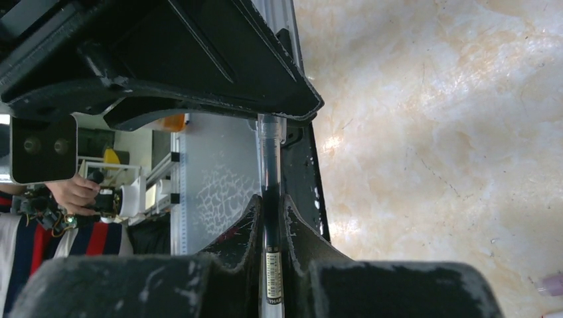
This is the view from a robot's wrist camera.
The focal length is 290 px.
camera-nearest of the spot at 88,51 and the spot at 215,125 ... the spot at 88,51
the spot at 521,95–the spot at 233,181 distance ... 451 mm
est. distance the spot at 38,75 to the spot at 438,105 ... 296 mm
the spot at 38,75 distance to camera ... 110 mm
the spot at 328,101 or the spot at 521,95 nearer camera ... the spot at 521,95
